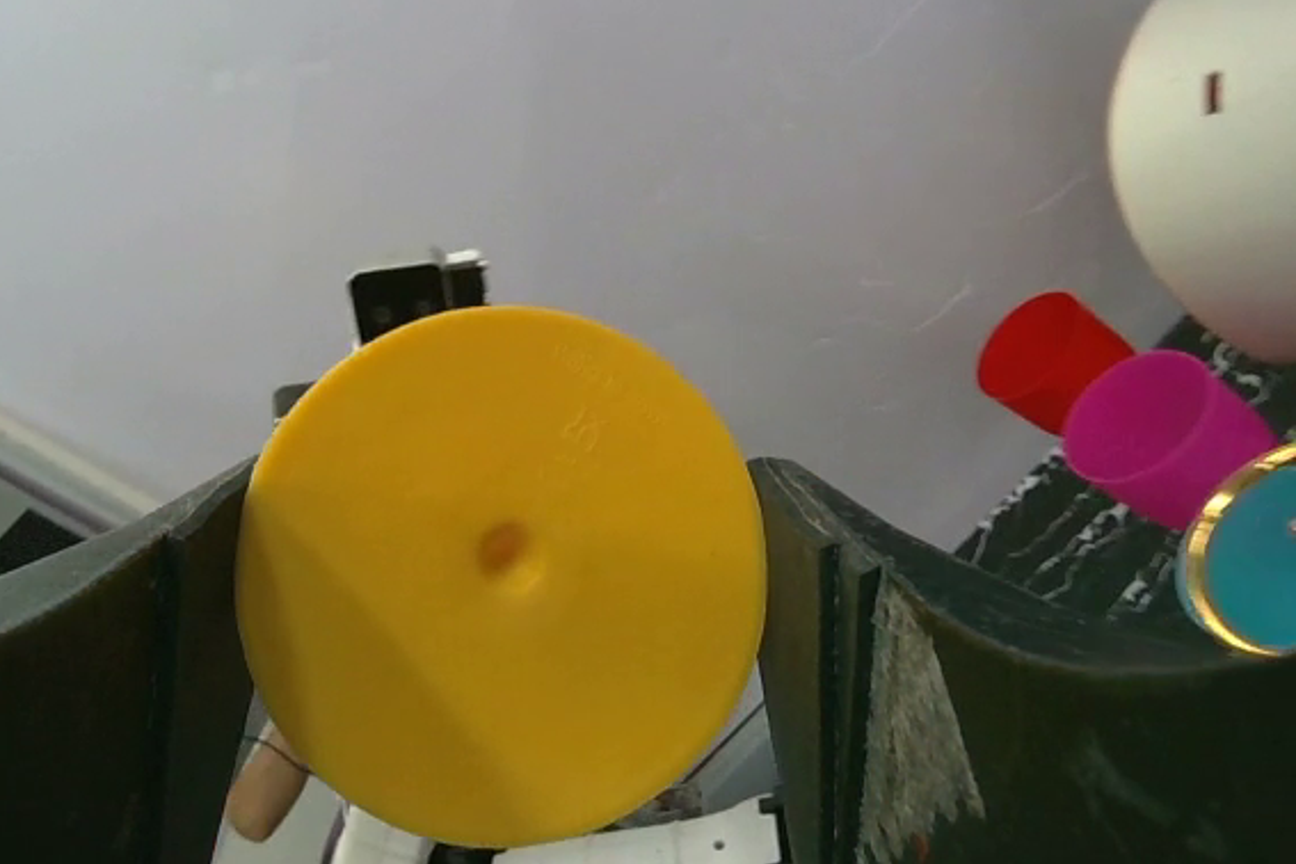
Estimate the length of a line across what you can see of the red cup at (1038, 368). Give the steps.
Physical size ≈ 7.6 cm
Edge pixels: (1006, 405), (1089, 311)
Size in pixels = √((1089 - 1006)² + (405 - 311)²) = 125 px
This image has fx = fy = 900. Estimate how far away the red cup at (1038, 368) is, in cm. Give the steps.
Depth = focal length · physical size / size in pixels = 900 · 7.6 / 125 = 54.7 cm
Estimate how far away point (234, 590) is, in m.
0.116
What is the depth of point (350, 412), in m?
0.122
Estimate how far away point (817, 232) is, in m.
0.716
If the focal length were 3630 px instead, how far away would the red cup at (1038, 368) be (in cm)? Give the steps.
Depth = focal length · physical size / size in pixels = 3630 · 7.6 / 125 = 220.7 cm
